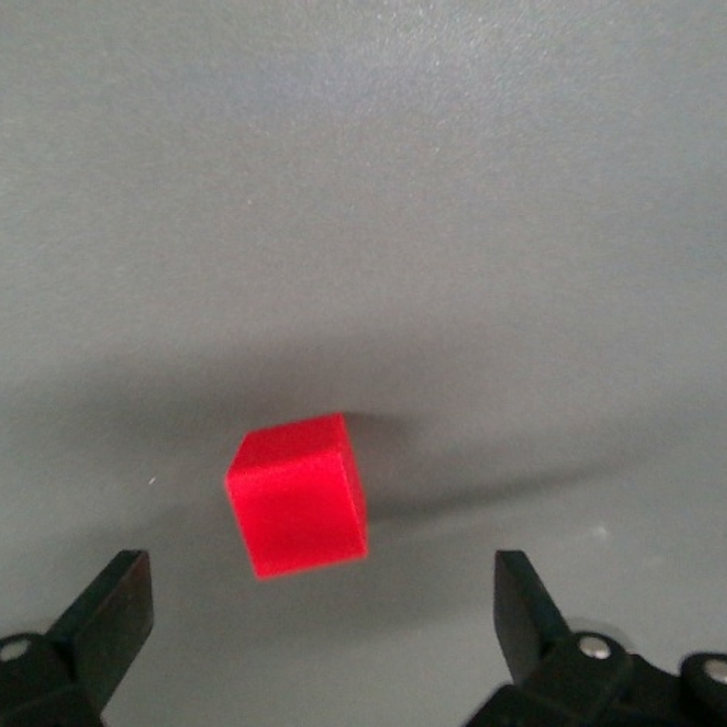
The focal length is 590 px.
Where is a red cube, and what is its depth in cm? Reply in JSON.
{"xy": [293, 476], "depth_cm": 15.9}
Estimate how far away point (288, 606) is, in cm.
21.5
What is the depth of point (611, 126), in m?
0.178
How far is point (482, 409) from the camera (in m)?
0.199
